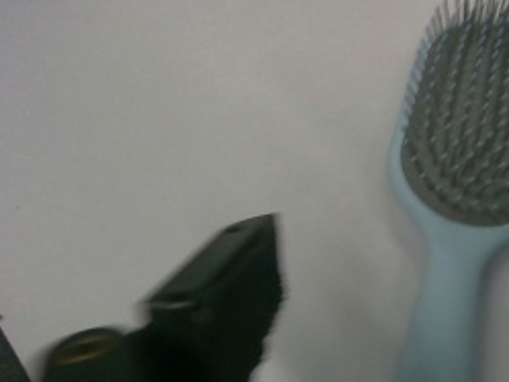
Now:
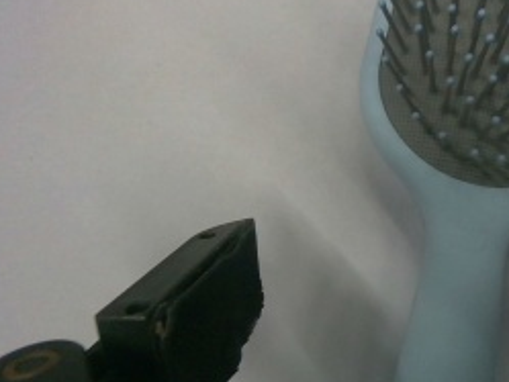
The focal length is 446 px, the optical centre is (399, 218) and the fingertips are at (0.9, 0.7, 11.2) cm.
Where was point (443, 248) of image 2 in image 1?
[437, 267]
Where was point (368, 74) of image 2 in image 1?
[394, 153]
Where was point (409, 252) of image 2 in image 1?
[415, 275]
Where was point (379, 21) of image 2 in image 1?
[402, 120]
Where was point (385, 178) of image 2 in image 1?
[401, 222]
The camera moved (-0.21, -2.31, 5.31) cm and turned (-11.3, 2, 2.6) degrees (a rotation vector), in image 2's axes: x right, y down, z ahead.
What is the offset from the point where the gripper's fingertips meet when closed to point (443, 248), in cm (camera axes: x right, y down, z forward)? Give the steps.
In image 1: (437, 267)
Lens distortion: small
With the camera's turn undone = (437, 267) rotated by (11.3, -2, -2.6) degrees = (421, 177)
Shift in y = 177 - 248 = -71 px
Pixels from centre = 177 - 218 = -41 px
Depth = (focal length × move down - pixels from centre × move ahead) / shift = (446 × (-2.31) - (-41) × 5.31) / (-71) = (-1030.26 - (-217.71)) / (-71) = -812.55 / (-71) = 11.4 cm
Right of the camera = (x - centre x) × depth / focal length = (443 - 399) × 11.4 / 446 = 1.1 cm
Down from the camera = (y - centre y) × depth / focal length = (248 - 218) × 11.4 / 446 = 0.8 cm
Offset = (right, down, depth) - fingertips = (1.1, 0.8, 11.4) - (0.9, 0.7, 11.2) = (0.2, 0.1, 0.2) cm
If I closed now, would that point be between the fingertips? yes
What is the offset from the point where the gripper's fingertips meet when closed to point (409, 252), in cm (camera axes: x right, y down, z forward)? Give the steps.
In image 1: (415, 275)
Lens distortion: small
With the camera's turn undone = (415, 275) rotated by (11.3, -2, -2.6) degrees = (400, 186)
Shift in y = 186 - 252 = -66 px
Pixels from centre = 186 - 218 = -32 px
Depth = (focal length × move down - pixels from centre × move ahead) / shift = (446 × (-2.31) - (-32) × 5.31) / (-66) = (-1030.26 - (-169.92)) / (-66) = -860.34 / (-66) = 13.0 cm
Right of the camera = (x - centre x) × depth / focal length = (409 - 399) × 13.0 / 446 = 0.3 cm
Down from the camera = (y - centre y) × depth / focal length = (252 - 218) × 13.0 / 446 = 1.0 cm
Offset = (right, down, depth) - fingertips = (0.3, 1.0, 13.0) - (0.9, 0.7, 11.2) = (-0.6, 0.3, 1.8) cm
If I closed now, would that point be between the fingertips? no
